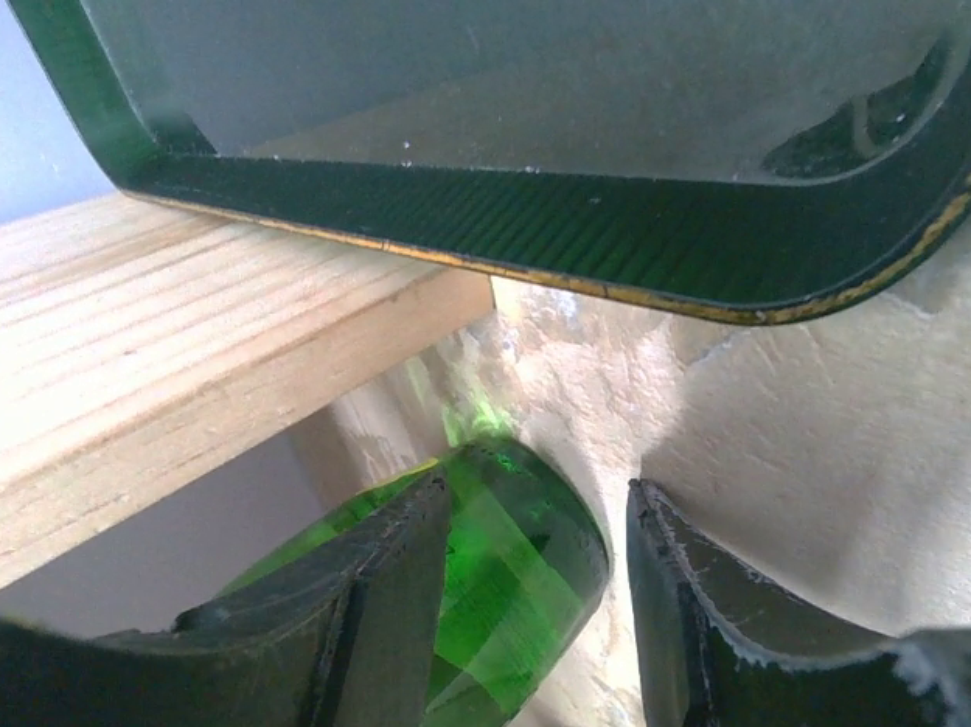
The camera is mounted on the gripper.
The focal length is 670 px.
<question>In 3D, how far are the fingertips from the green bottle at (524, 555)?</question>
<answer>1.8 centimeters</answer>
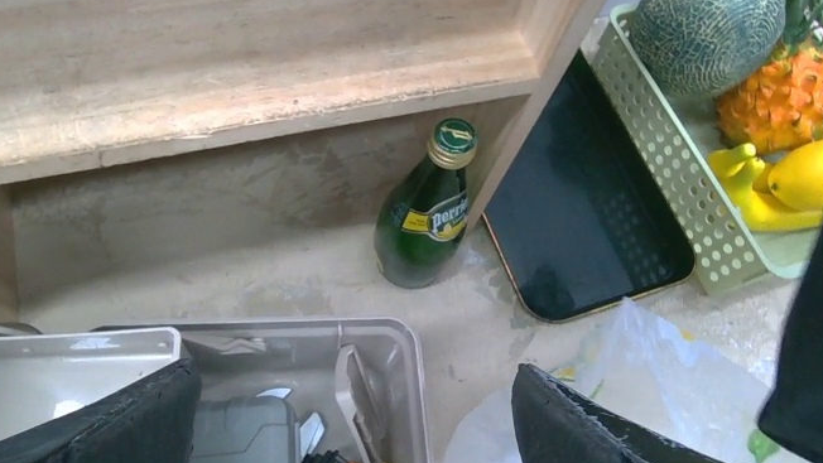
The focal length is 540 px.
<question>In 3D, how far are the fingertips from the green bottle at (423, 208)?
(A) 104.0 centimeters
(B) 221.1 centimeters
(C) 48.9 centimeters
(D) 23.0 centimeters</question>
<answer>(D)</answer>
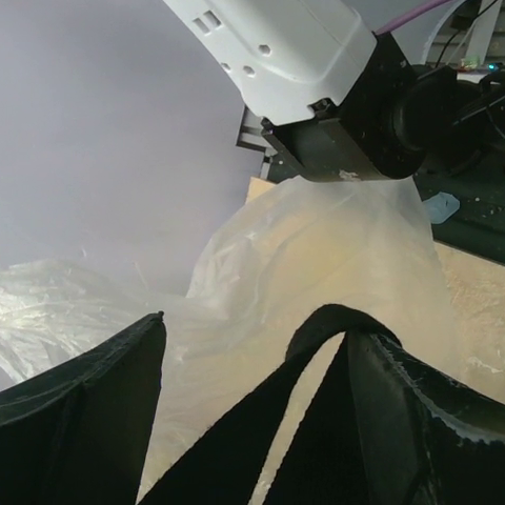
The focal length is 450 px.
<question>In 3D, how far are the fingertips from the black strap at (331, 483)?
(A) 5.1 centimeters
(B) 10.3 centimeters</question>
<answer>(A)</answer>
